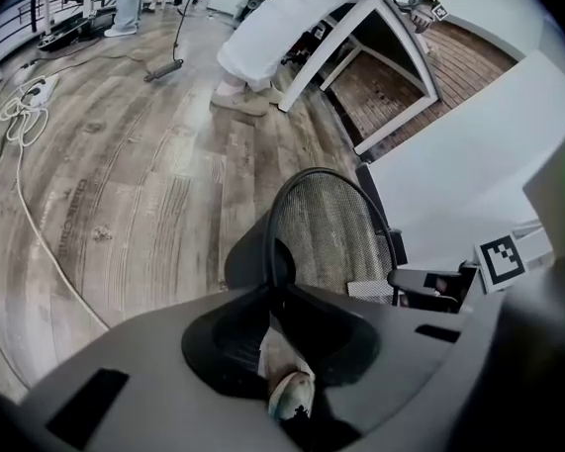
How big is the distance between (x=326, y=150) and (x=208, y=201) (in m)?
0.726

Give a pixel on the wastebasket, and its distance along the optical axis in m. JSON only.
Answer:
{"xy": [337, 234], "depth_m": 0.589}

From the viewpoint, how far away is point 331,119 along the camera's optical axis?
3.657 feet

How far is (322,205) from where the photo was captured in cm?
59.2

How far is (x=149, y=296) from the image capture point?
0.738 ft

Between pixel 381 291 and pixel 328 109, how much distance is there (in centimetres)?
154.9

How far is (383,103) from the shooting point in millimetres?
870

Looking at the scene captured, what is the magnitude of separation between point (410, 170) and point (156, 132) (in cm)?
110.5

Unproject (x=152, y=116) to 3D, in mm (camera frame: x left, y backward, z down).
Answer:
(413, -305, -344)

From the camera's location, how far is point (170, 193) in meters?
0.302

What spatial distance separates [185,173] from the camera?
334 millimetres

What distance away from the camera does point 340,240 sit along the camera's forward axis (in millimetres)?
587

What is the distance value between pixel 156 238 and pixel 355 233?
2.408 feet

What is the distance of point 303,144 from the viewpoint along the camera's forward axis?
67.6 centimetres

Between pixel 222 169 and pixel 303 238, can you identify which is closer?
pixel 222 169

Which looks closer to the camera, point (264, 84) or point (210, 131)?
point (210, 131)

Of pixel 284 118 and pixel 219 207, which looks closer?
pixel 219 207

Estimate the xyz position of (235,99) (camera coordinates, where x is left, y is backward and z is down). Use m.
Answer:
(0.183, -0.452, -0.496)
